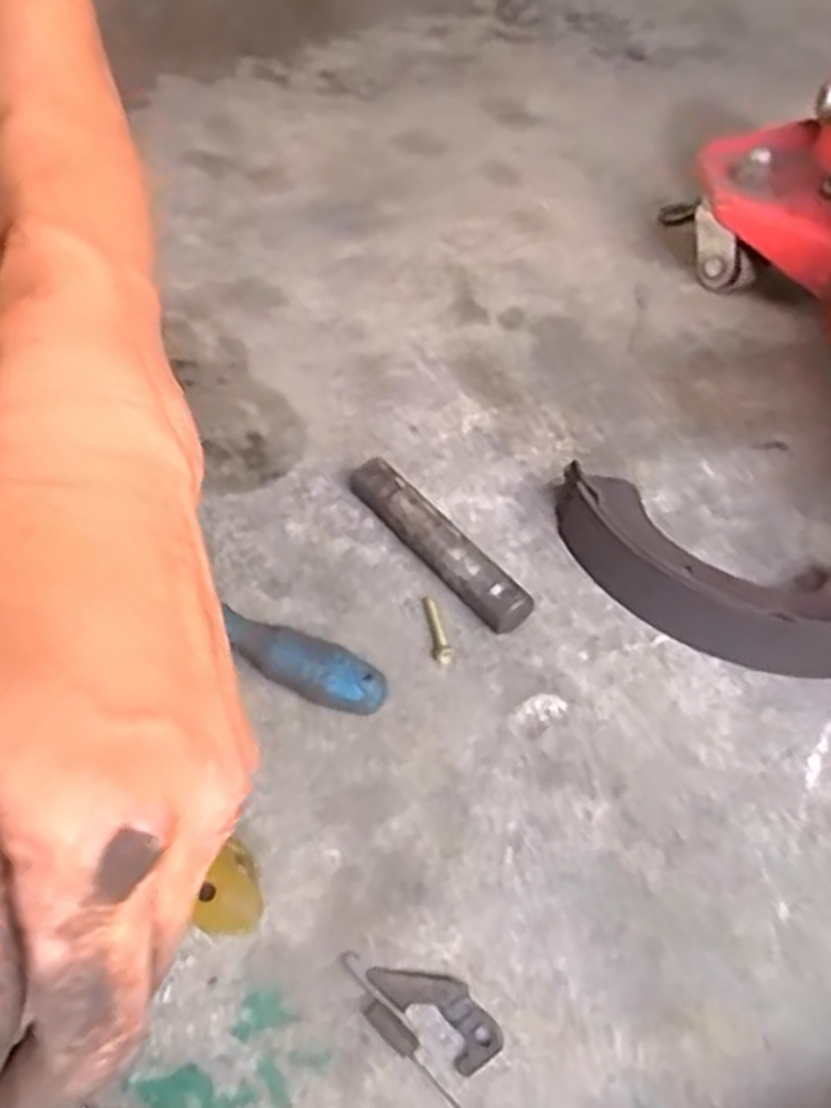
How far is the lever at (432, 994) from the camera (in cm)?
36.2
